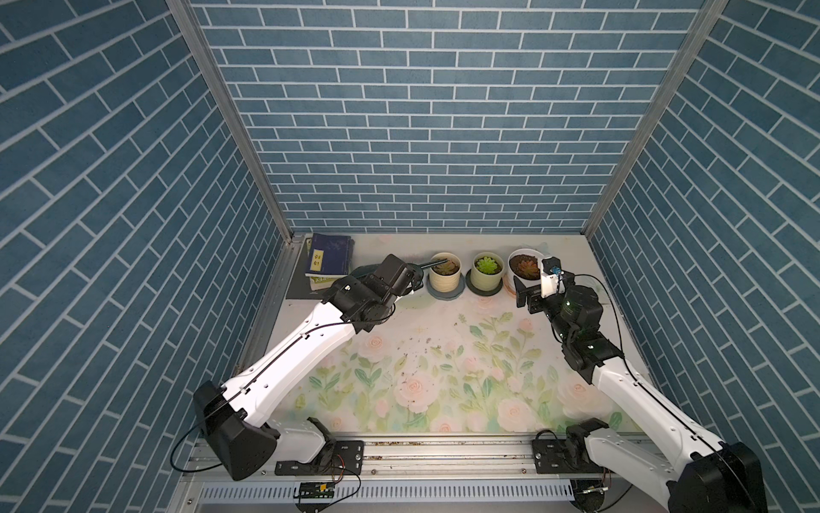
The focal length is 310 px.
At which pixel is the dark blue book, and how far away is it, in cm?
(323, 246), 108.7 cm
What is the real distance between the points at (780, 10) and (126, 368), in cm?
141.8
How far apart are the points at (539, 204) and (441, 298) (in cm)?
51.5
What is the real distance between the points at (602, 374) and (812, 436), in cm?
38.2
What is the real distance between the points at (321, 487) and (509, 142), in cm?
105.2
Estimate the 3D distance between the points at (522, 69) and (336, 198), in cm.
71.1
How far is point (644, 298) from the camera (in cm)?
95.8
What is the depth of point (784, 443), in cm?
59.2
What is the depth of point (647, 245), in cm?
94.0
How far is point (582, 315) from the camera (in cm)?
59.2
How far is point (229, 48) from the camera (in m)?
0.782
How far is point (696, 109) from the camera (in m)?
0.773
